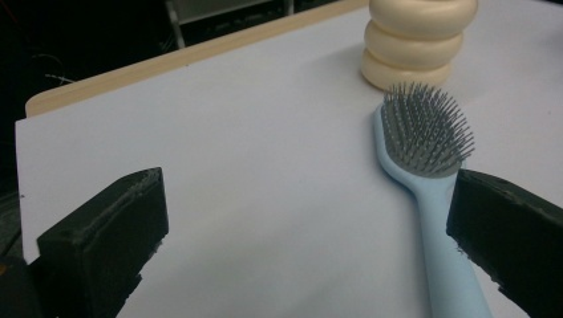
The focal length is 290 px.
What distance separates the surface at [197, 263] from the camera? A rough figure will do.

around 8 inches

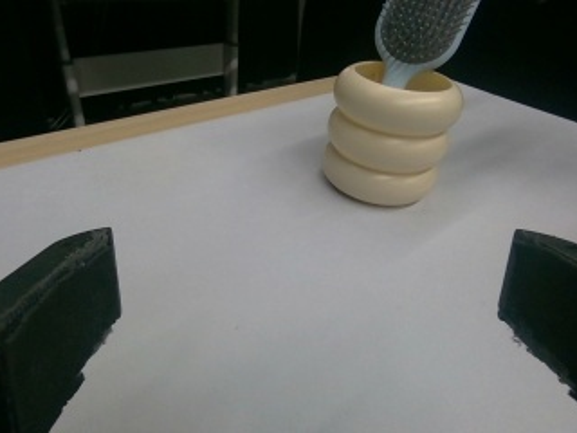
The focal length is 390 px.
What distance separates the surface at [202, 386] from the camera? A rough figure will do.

around 8 inches

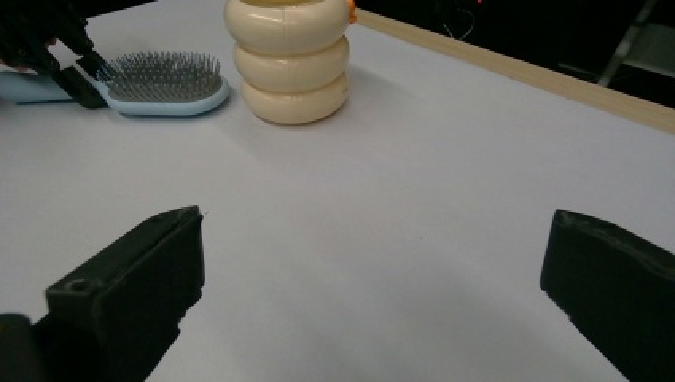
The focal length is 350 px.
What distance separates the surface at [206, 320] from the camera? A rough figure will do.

around 8 inches

